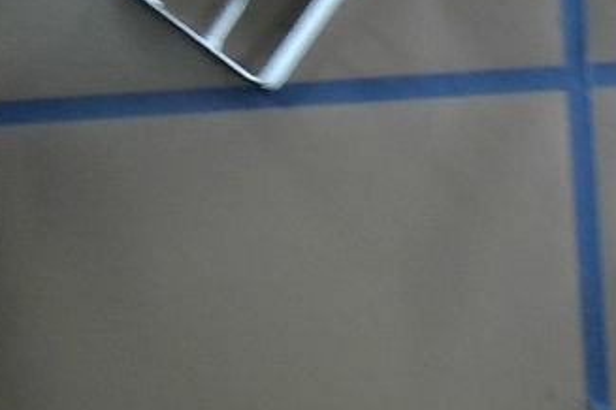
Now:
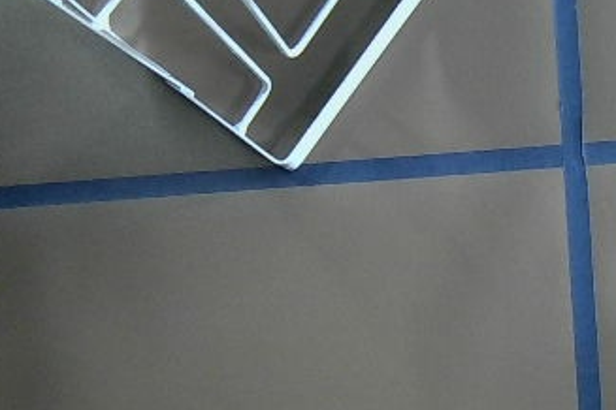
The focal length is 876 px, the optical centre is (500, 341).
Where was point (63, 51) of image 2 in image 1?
out of view
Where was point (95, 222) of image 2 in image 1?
[49, 146]
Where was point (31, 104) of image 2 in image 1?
out of view
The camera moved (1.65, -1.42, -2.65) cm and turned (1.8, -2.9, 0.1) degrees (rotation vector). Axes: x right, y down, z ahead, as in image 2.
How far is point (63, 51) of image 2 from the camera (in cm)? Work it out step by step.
In image 1: out of view, so can't triangulate
Depth: about 38.5 cm
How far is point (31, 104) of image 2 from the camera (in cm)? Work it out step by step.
In image 1: out of view, so can't triangulate
Depth: about 38.6 cm
